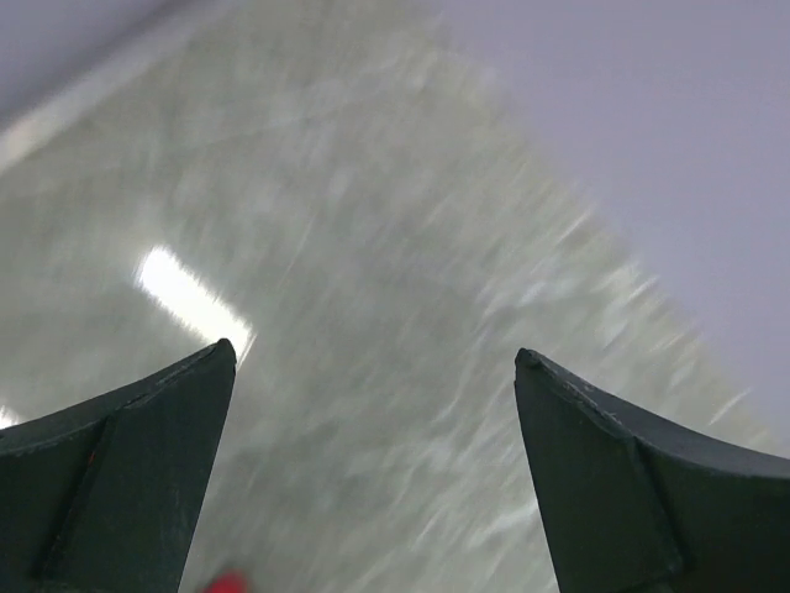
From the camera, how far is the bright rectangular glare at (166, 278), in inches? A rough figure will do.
13 in
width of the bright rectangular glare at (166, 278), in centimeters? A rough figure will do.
3 cm
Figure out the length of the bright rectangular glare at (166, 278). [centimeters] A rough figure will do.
10 cm
